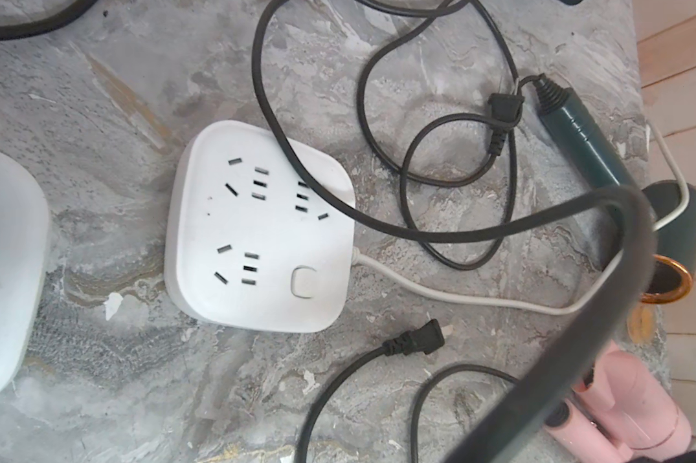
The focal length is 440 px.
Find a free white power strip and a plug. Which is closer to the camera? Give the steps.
Free white power strip: at (261, 244), depth ≈ 22.1 cm
Plug: at (416, 341), depth ≈ 29.2 cm
Compare the depths: 22.1 < 29.2
Closer to the camera: free white power strip
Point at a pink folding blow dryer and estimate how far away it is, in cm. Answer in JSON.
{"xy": [641, 419], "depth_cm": 39.9}
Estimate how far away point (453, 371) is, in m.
0.337
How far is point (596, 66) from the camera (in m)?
0.472
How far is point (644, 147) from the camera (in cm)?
53.2
